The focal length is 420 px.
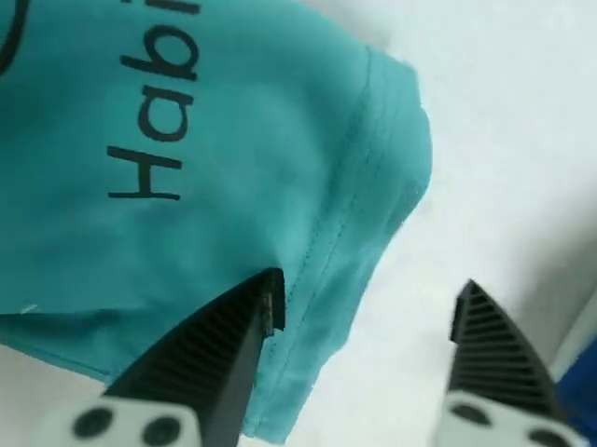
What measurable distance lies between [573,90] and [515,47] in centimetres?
2.2

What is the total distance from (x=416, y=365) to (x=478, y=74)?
0.116 meters

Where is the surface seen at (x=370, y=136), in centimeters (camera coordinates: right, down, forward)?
(1.8, -2.5, 12.0)

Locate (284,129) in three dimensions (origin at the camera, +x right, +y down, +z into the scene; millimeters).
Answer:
(-7, -27, 122)

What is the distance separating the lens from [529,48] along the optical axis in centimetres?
11.8

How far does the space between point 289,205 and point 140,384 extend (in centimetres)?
6.6

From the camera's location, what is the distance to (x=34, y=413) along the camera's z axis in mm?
207

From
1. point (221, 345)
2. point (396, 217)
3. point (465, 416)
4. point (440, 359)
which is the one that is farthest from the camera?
point (440, 359)

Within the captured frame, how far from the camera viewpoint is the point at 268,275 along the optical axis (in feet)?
0.415

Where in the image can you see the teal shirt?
(187, 178)

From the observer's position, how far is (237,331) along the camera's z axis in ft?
0.334

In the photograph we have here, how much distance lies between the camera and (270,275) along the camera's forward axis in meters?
0.127

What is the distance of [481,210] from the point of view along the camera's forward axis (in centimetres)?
14.2

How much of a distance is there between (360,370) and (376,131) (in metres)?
0.108

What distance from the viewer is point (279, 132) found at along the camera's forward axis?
12.2cm

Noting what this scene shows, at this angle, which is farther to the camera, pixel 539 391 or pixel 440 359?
pixel 440 359

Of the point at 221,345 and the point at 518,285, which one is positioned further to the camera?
the point at 518,285

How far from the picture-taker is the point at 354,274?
0.139 meters
